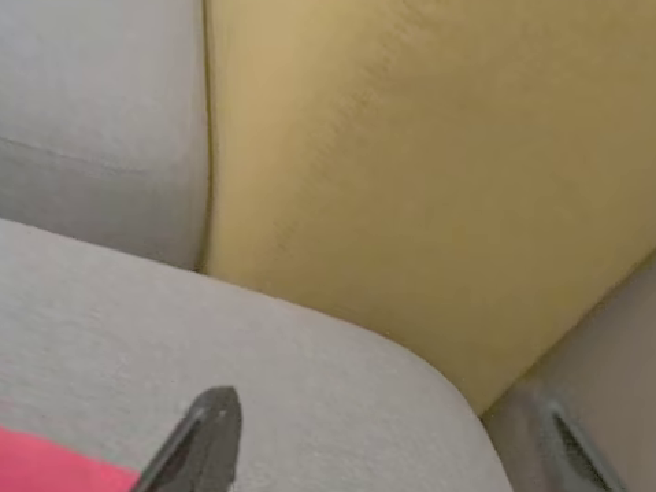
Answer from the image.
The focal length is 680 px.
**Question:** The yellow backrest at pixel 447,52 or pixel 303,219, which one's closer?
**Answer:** The nearer one is the yellow backrest at pixel 447,52.

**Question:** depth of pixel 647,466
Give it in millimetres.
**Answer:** Roughly 479 millimeters from the viewpoint.

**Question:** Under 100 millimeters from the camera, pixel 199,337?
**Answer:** no

